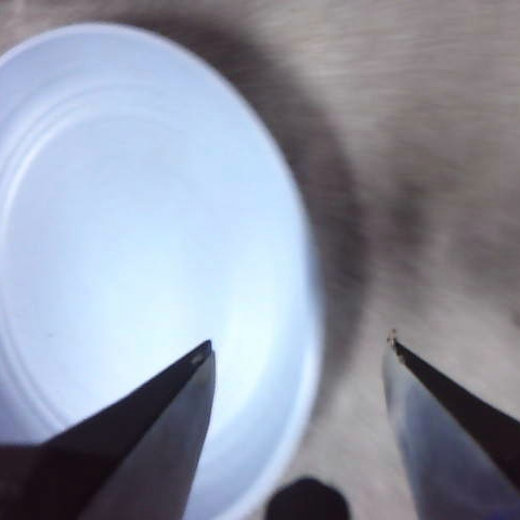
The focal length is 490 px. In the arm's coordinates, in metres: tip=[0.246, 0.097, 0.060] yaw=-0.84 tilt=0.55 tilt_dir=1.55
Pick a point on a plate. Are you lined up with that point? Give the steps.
Plate: pixel (129, 222)
Where the gripper would land: (365, 341)
Offset right in the picture ≈ -0.102 m
Offset up in the picture ≈ 0.043 m
Picture right, in the arm's axes = (cos(yaw), sin(yaw)) = (cos(-0.84), sin(-0.84)) = (0.667, -0.745)
Picture up, in the arm's axes = (-sin(yaw), cos(yaw)) = (0.745, 0.667)
Move = offset right × picture right + offset up × picture up = -0.102 × (0.667, -0.745) + 0.043 × (0.745, 0.667) = (-0.036, 0.105) m
Goal = tip + move = (0.246, 0.097) + (-0.036, 0.105) = (0.210, 0.202) m
Length of the move = √((-0.036)² + 0.105²) = 0.111 m
Lined up (within 0.02 m)? 0.111 ≥ 0.02, so no
